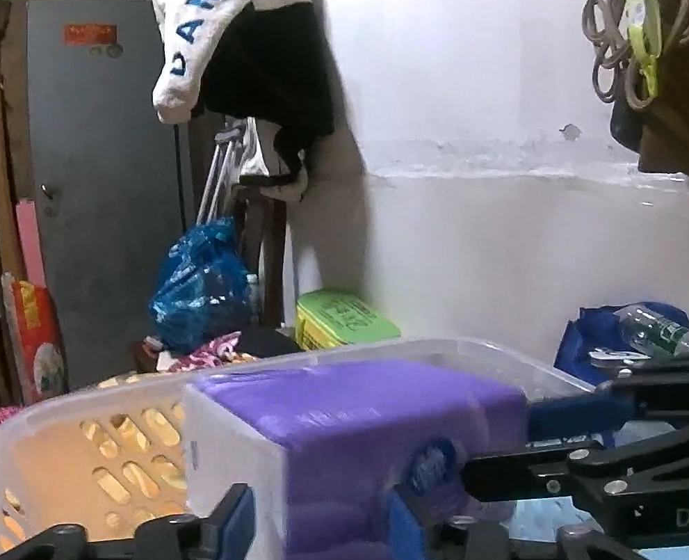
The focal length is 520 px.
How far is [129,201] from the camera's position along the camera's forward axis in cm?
239.2

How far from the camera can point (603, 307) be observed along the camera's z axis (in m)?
0.740

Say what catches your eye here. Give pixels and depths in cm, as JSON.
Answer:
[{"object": "blue plastic bag", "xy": [199, 285], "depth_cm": 146.0}, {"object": "green lidded box", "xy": [345, 320], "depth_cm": 119.8}]

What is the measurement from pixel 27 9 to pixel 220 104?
5.593ft

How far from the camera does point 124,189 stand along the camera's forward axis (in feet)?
7.757

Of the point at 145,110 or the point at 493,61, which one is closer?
the point at 493,61

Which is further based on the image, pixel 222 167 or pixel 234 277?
pixel 222 167

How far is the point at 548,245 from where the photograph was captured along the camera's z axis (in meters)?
0.838

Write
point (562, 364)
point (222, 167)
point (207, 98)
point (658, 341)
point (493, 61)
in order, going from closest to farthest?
1. point (658, 341)
2. point (562, 364)
3. point (493, 61)
4. point (207, 98)
5. point (222, 167)

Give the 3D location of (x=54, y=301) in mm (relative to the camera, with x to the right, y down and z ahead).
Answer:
(-1380, 53, 2213)

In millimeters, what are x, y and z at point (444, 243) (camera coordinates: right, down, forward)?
(204, -79, 1053)

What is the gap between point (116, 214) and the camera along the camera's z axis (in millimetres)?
2357

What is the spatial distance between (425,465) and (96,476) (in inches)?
6.33

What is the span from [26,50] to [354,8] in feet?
5.709

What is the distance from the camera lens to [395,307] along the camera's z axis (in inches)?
47.87

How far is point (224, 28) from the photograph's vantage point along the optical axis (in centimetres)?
102.4

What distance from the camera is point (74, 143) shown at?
2.175 metres

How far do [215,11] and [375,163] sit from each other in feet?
1.670
